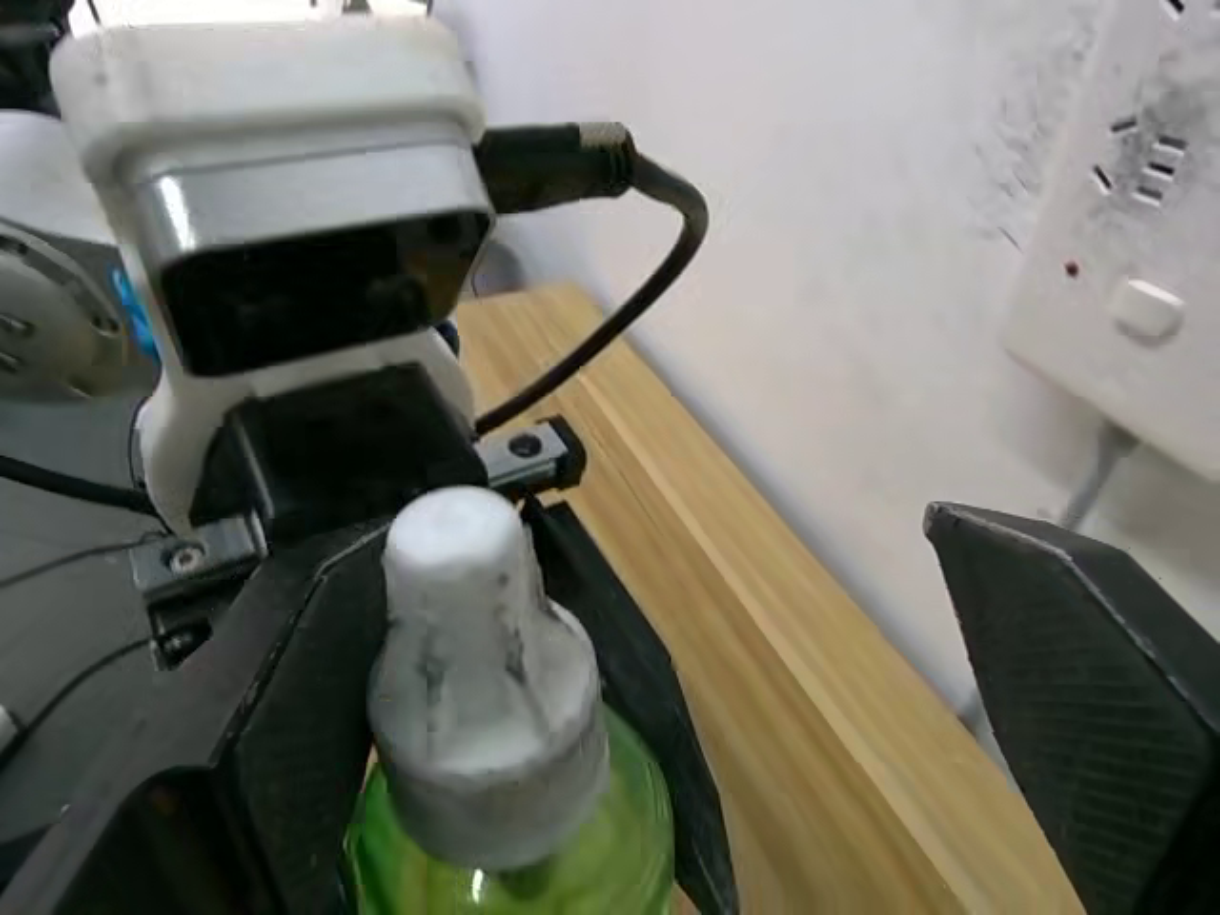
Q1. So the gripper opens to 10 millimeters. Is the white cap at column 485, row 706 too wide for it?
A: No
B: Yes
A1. B

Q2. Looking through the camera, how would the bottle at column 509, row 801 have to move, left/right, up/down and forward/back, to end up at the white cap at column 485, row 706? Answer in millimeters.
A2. 2 millimeters to the left, 10 millimeters up, 0 millimeters back

